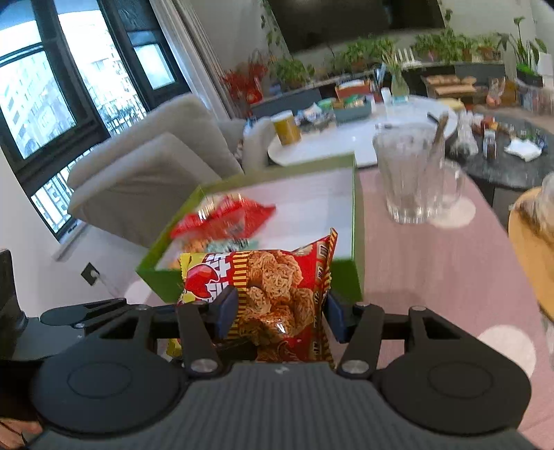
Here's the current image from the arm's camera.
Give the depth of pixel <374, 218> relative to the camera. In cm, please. 32.8cm
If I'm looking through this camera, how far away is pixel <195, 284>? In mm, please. 158mm
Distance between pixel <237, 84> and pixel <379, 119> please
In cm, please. 188.1cm
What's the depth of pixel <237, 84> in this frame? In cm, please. 223.7cm
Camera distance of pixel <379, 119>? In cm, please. 88.1cm
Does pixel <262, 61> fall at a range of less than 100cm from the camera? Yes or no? no
